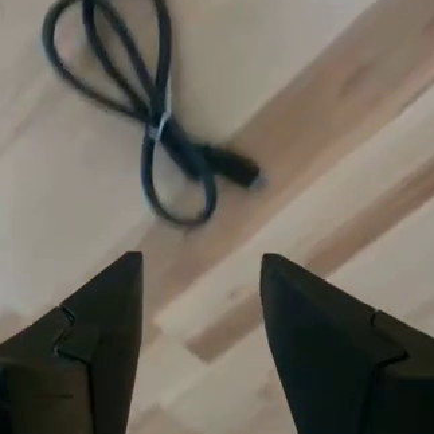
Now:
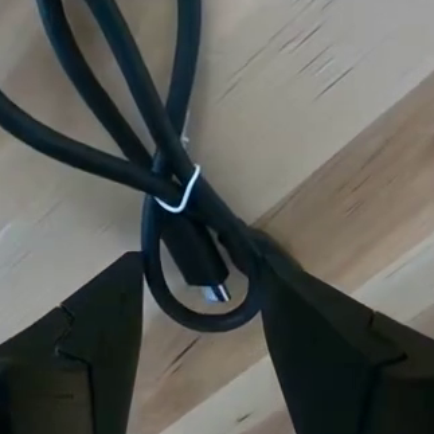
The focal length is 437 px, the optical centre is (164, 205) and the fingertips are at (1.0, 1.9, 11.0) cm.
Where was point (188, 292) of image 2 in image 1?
[186, 193]
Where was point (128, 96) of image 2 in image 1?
[132, 71]
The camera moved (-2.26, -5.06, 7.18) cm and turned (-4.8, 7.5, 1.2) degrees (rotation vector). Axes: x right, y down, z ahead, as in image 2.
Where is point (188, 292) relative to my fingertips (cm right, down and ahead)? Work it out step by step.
In image 1: (186, 193)
Lens distortion: small
Corrected for the turn = (186, 193) rotated by (4.8, -7.5, -1.2) degrees = (128, 156)
Parallax in y = 156 − 292 = -136 px
Pixels from centre = 156 − 205 = -49 px
Depth = (focal length × move down − pixels from centre × move ahead) / parallax = (437 × (-5.06) − (-49) × 7.18) / (-136) = (-2211.22 − (-351.82)) / (-136) = -1859.4 / (-136) = 13.7 cm
Right of the camera = (x − centre x) × depth / focal length = (188 − 164) × 13.7 / 437 = 0.8 cm
Down from the camera = (y − centre y) × depth / focal length = (292 − 205) × 13.7 / 437 = 2.7 cm
Offset = (right, down, depth) − fingertips = (0.8, 2.7, 13.7) − (1.0, 1.9, 11.0) = (-0.2, 0.8, 2.7) cm
Between the fingers? no
